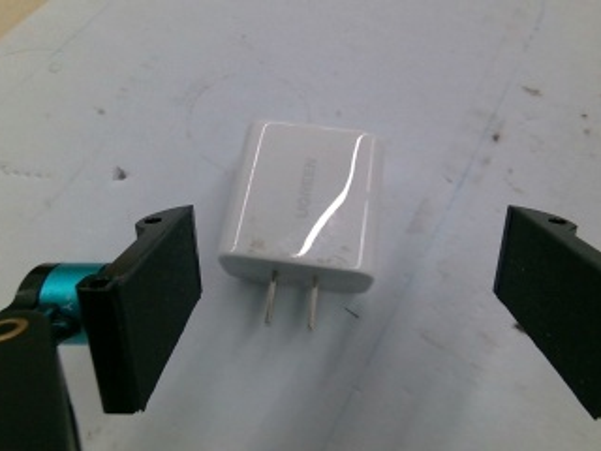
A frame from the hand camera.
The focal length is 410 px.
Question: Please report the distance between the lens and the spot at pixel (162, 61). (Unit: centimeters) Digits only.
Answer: 17.9

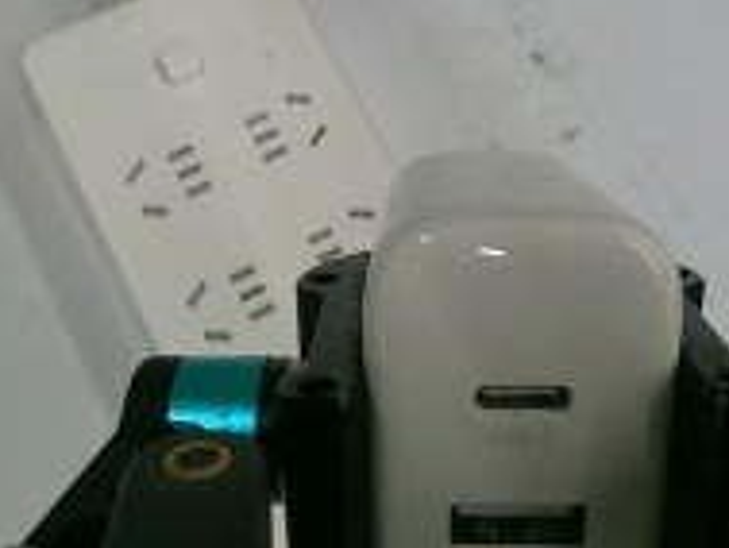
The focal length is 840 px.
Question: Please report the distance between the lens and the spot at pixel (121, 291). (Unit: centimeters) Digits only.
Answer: 26.8

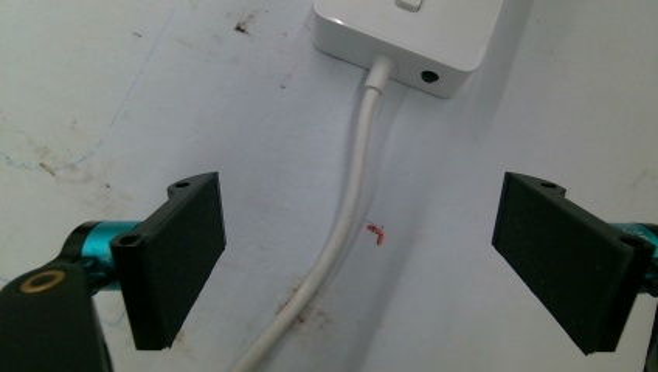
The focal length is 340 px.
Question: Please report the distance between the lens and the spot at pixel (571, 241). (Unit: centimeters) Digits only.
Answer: 7.6

